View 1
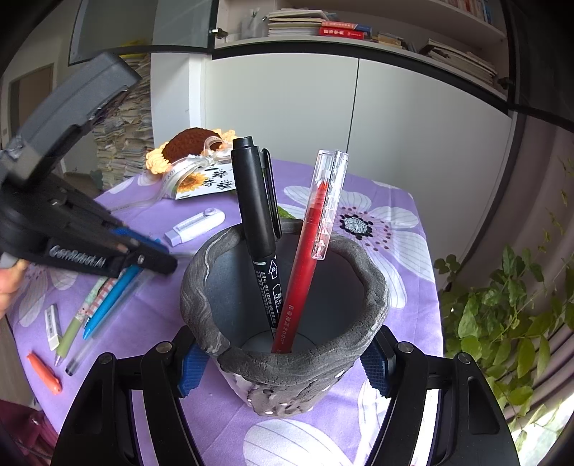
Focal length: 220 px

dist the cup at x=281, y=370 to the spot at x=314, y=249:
5.2 cm
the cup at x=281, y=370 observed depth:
5.7 cm
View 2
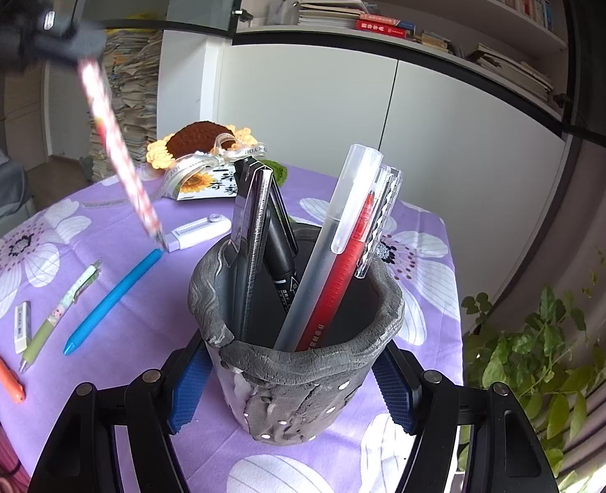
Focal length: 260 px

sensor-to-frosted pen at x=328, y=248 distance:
8.7 cm
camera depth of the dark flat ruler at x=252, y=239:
8.7 cm
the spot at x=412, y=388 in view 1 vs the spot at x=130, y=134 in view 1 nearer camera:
the spot at x=412, y=388 in view 1
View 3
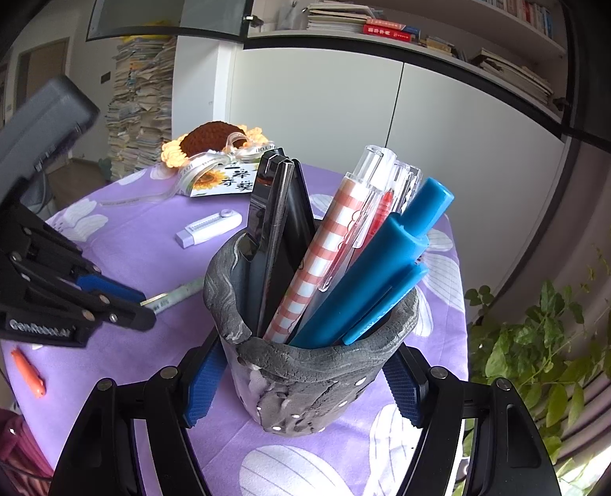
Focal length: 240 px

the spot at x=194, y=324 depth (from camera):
16.3 cm
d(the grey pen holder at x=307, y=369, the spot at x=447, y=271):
27.3 cm
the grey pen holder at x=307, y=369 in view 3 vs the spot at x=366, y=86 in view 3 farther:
the spot at x=366, y=86 in view 3
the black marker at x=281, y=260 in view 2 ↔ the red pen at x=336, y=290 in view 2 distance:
2.4 cm
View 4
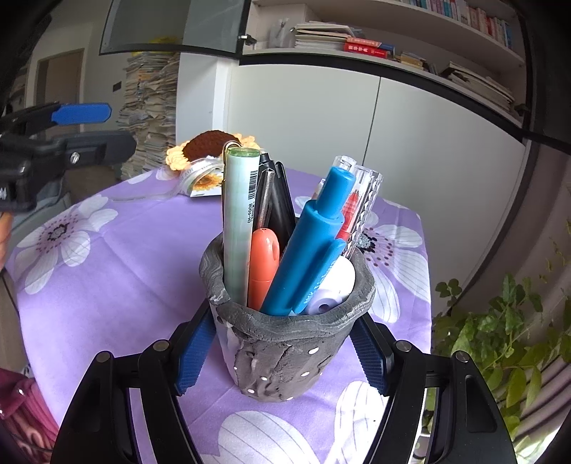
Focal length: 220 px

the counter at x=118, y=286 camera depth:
17.5 cm
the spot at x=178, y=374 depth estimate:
6.3 cm
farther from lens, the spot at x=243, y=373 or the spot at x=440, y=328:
the spot at x=440, y=328
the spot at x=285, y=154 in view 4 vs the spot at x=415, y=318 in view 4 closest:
the spot at x=415, y=318 in view 4
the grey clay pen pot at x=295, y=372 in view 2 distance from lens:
5.8 cm
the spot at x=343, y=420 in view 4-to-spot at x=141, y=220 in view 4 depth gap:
16.1 cm
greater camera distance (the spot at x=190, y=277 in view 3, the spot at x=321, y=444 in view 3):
the spot at x=190, y=277 in view 3
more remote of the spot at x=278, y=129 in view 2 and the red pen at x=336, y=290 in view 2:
the spot at x=278, y=129 in view 2
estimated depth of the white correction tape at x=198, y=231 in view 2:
24.9 cm
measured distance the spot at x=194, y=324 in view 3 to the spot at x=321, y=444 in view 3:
12.3 cm
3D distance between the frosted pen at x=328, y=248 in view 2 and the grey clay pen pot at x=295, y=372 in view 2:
4.4 cm
